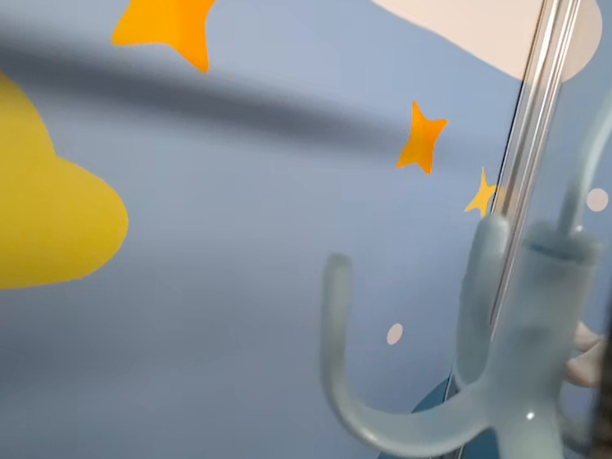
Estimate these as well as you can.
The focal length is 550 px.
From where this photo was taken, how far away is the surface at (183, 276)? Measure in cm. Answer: 42.0 centimeters
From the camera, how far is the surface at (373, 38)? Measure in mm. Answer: 473 millimeters
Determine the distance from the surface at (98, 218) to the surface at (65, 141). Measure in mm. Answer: 42 millimeters
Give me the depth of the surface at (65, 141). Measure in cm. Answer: 35.5 centimeters
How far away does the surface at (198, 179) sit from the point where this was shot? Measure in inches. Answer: 16.1 inches
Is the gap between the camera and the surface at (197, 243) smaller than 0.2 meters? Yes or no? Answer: no
